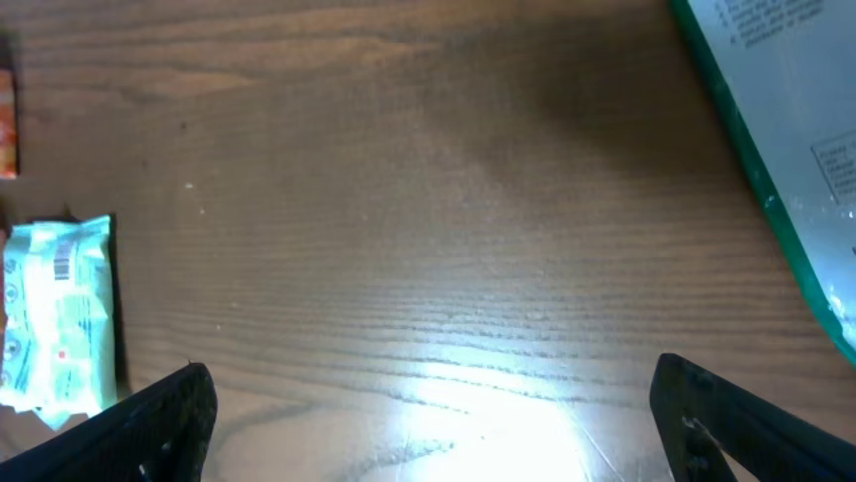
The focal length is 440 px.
> What distance lies between the package located at 58,380 and the tips of the gripper?
29.2 centimetres
